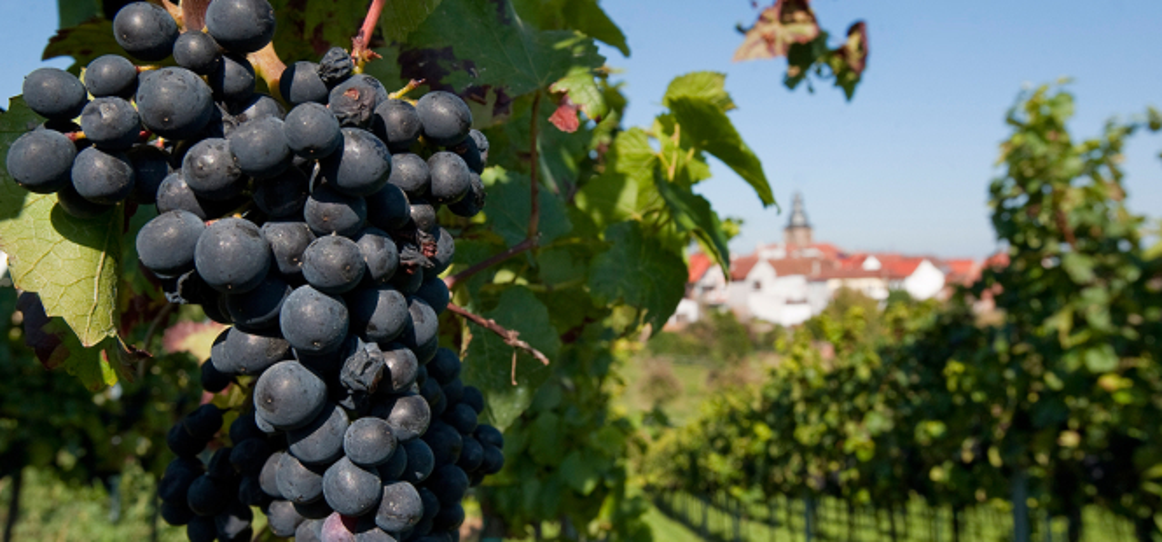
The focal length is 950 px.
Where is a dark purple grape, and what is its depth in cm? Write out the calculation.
Pixel: (233, 256)
Endpoints: (210, 224), (255, 287)
Span in pixels = √((255 − 210)² + (287 − 224)²) = 77 px
Real span ≈ 1.5 cm
Distance from the camera = focal length × real span ÷ span in pixels = 950 × 1.5 ÷ 77 = 18.5 cm
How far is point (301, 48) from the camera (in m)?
0.265
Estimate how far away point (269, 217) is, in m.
0.198
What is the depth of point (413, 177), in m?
0.204
